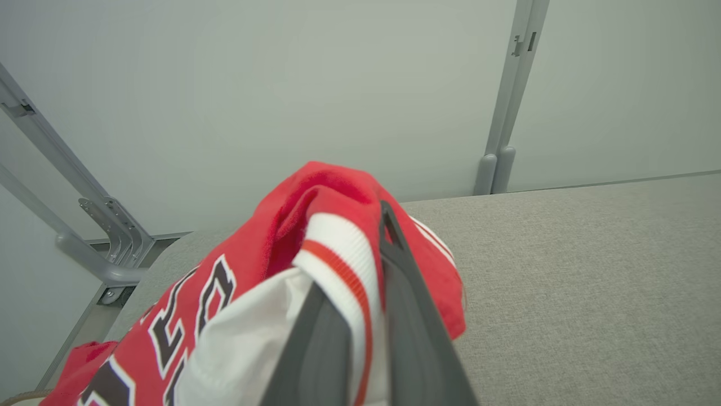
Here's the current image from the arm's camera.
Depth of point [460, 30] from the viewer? around 47.7 cm
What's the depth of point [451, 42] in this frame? around 48.8 cm
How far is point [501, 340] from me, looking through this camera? around 23.4 cm
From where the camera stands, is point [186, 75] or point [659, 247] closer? point [659, 247]
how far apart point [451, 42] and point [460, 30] around 2.2 cm
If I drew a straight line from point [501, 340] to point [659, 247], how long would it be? around 22.2 cm
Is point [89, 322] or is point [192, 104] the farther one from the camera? point [89, 322]
